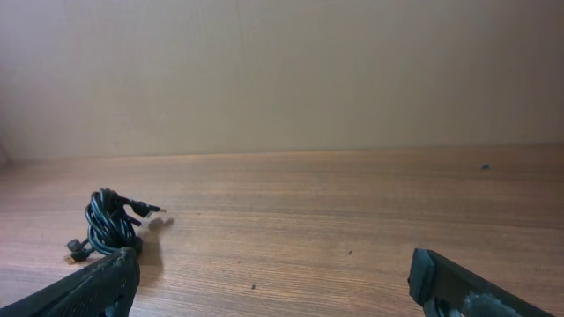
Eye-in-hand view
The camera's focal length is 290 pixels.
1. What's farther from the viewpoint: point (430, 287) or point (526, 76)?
Point (526, 76) sits farther back.
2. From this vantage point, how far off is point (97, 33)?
That's 63.2 cm.
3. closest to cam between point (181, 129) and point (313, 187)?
The closer one is point (313, 187).
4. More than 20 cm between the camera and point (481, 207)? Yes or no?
Yes
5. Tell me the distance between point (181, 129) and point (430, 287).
Straight line: 68.3 cm.
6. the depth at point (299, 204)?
About 45.8 cm.
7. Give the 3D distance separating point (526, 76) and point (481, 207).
approx 27.6 cm
